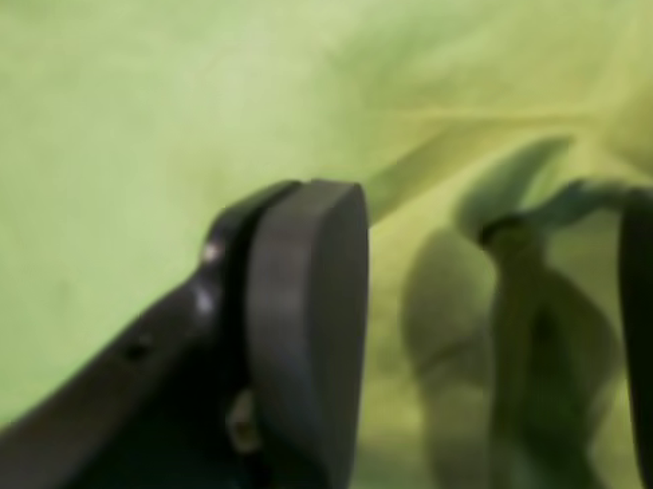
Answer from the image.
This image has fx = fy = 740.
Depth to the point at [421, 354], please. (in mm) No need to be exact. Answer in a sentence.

In this image, the depth of the point at [421, 354] is roughly 162 millimeters.

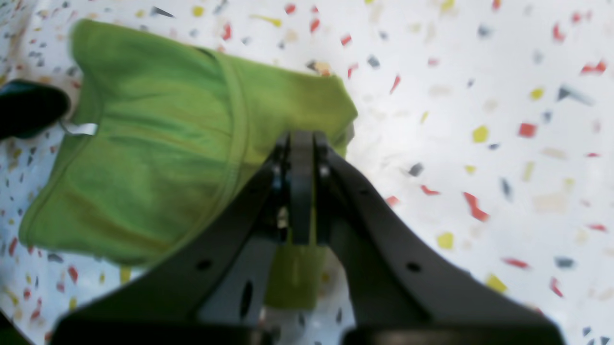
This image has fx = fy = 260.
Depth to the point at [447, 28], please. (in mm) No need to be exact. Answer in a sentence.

In this image, the depth of the point at [447, 28] is roughly 174 millimeters.

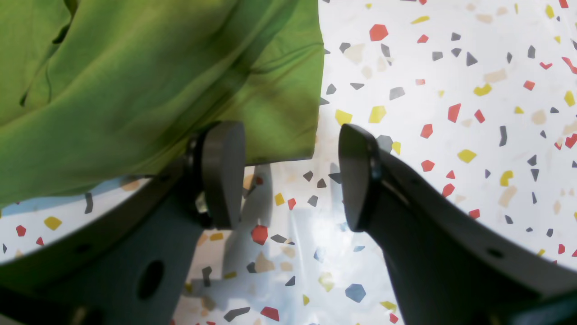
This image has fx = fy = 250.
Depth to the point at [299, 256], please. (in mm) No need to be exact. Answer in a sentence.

In this image, the depth of the point at [299, 256] is roughly 183 millimeters.

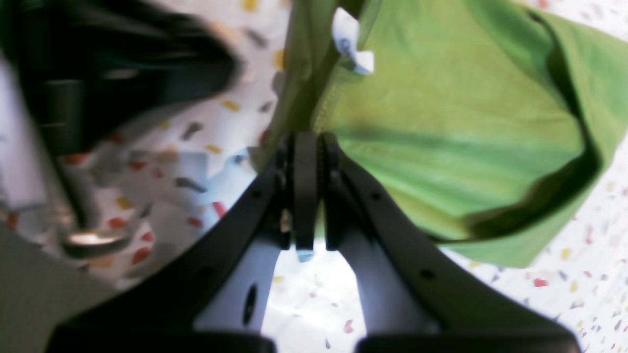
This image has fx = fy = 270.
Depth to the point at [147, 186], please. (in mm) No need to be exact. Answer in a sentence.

In this image, the depth of the point at [147, 186] is roughly 170 millimeters.

